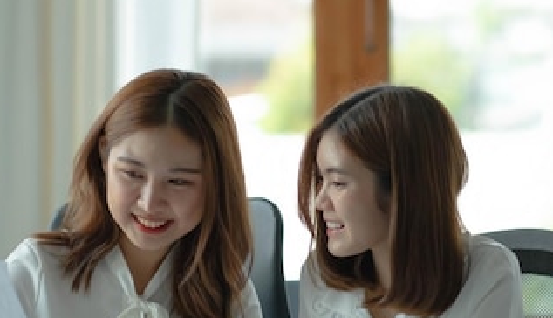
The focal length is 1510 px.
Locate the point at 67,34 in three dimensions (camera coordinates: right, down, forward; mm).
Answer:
(-596, -355, 4309)

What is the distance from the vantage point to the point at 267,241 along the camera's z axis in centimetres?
278

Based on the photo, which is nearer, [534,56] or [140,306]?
[140,306]

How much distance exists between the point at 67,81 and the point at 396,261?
233 centimetres

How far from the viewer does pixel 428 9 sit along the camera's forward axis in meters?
4.63

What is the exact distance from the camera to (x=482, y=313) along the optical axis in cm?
207

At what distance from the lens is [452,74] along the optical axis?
4637mm

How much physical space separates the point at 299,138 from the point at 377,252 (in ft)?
7.94

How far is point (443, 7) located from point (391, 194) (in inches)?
101

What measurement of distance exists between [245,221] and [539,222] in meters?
2.48

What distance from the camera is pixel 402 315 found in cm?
216

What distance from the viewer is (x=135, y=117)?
2.25 meters

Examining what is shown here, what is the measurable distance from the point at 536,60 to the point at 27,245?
105 inches

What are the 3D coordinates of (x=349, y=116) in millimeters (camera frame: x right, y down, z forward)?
(105, -61, 2176)

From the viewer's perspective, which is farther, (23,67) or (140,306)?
(23,67)

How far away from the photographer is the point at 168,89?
2.28 meters

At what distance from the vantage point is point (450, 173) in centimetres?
217

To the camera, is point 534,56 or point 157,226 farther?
point 534,56

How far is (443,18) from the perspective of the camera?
4635 millimetres

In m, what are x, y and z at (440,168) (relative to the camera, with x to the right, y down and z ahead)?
(0.23, 0.01, 2.16)

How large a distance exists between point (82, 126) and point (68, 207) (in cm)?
185
